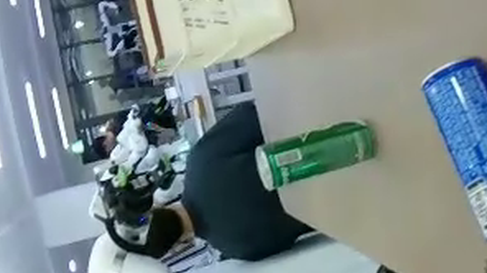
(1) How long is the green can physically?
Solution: About 13.8 cm.
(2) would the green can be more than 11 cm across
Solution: No.
